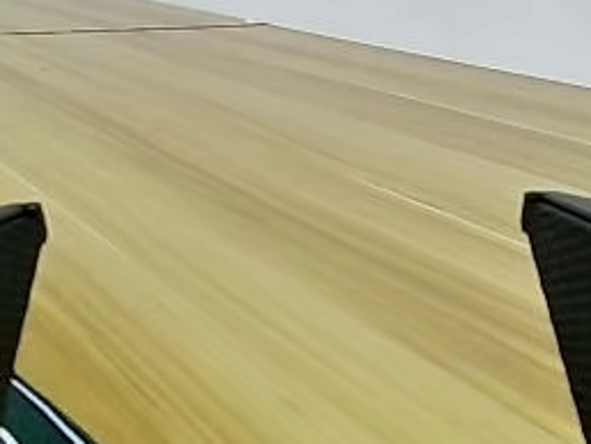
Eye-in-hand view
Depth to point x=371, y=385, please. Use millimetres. around 258 mm
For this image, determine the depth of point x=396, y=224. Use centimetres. around 37.8 cm
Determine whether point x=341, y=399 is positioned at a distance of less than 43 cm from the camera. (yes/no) yes
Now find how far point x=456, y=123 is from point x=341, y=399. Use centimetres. around 35.3 cm
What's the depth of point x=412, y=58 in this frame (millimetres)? around 755 mm
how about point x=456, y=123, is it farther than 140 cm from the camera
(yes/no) no
